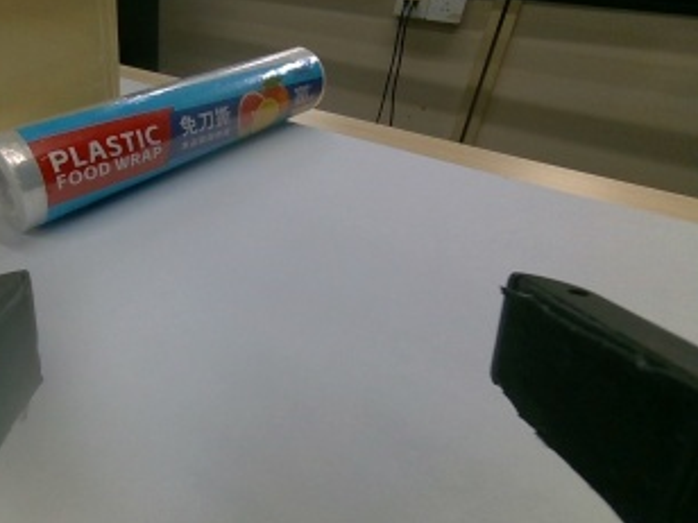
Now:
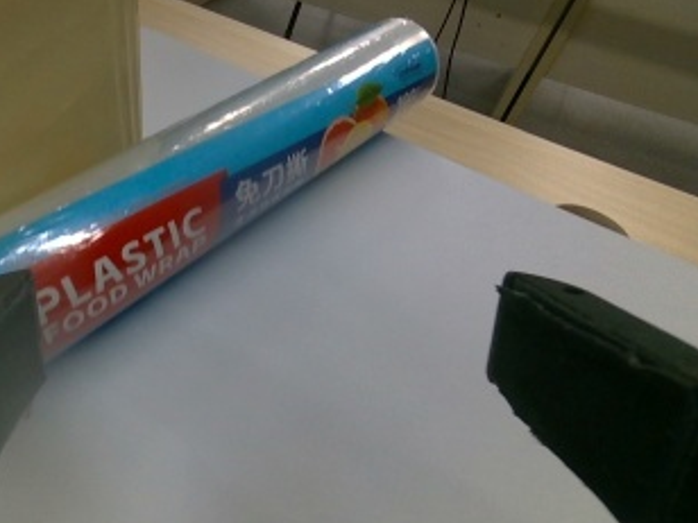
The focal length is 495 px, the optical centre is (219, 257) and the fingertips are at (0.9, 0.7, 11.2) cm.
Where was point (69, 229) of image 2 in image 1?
[74, 125]
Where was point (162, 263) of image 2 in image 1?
[132, 157]
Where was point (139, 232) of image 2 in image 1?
[117, 131]
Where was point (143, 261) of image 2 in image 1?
[120, 150]
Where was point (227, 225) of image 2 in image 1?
[176, 146]
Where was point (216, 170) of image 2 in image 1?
[166, 106]
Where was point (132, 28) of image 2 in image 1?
[111, 14]
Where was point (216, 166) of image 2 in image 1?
[166, 104]
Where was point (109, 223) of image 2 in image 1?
[98, 124]
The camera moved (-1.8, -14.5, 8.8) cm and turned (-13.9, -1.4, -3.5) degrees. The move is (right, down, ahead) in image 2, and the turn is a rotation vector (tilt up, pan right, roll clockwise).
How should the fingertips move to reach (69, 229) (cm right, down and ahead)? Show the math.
In image 1: (74, 125)
Lens distortion: small
Without the rotation = (74, 125) rotated by (13.9, 1.4, 3.5) degrees = (86, -23)
Shift in y = -23 − 229 = -252 px
Pixels from centre = -23 − 257 = -280 px
Depth = (focal length × move down − pixels from centre × move ahead) / shift = (495 × (-14.5) − (-280) × 8.8) / (-252) = (-7177.5 − (-2464)) / (-252) = -4713.5 / (-252) = 18.7 cm
Right of the camera = (x − centre x) × depth / focal length = (69 − 219) × 18.7 / 495 = -5.7 cm
Down from the camera = (y − centre y) × depth / focal length = (229 − 257) × 18.7 / 495 = -1.1 cm
From the fingertips = (right, down, depth) − fingertips = (-5.7, -1.1, 18.7) − (0.9, 0.7, 11.2) = (-6.6, -1.8, 7.5) cm
Would the fingertips close on that exact spot? no
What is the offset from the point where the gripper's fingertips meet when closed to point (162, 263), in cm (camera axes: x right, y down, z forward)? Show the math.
In image 1: (132, 157)
Lens distortion: small
Without the rotation = (132, 157) rotated by (13.9, 1.4, 3.5) degrees = (148, 18)
Shift in y = 18 − 263 = -245 px
Pixels from centre = 18 − 257 = -239 px
Depth = (focal length × move down − pixels from centre × move ahead) / shift = (495 × (-14.5) − (-239) × 8.8) / (-245) = (-7177.5 − (-2103.2)) / (-245) = -5074.3 / (-245) = 20.7 cm
Right of the camera = (x − centre x) × depth / focal length = (162 − 219) × 20.7 / 495 = -2.4 cm
Down from the camera = (y − centre y) × depth / focal length = (263 − 257) × 20.7 / 495 = 0.3 cm
From the fingertips = (right, down, depth) − fingertips = (-2.4, 0.3, 20.7) − (0.9, 0.7, 11.2) = (-3.3, -0.4, 9.5) cm
Would the fingertips close on that exact spot? no
